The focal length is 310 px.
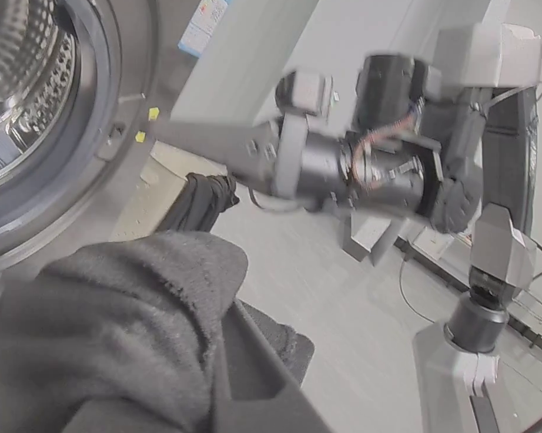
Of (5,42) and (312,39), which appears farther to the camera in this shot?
(312,39)

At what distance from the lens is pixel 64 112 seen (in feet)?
1.047

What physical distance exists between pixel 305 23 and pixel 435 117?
2515mm

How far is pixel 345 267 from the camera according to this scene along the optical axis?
1.785m

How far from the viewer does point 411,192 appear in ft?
0.760

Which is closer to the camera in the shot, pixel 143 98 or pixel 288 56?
pixel 143 98

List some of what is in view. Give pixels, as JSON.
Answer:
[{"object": "garment", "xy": [107, 315]}]

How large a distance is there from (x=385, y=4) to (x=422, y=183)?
2661 mm

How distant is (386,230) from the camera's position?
1.990m

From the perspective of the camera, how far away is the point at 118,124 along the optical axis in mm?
351

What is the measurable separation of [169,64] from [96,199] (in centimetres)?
22.7

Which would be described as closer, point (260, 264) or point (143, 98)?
point (143, 98)

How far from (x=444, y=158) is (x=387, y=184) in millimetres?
74

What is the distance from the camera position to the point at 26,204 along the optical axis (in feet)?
0.981

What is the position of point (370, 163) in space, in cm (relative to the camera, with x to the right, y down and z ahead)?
(6.8, -3.3, 20.8)

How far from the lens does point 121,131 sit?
364 mm

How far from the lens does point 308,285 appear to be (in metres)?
1.373

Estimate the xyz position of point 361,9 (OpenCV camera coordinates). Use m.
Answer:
(0.848, -1.628, 2.164)
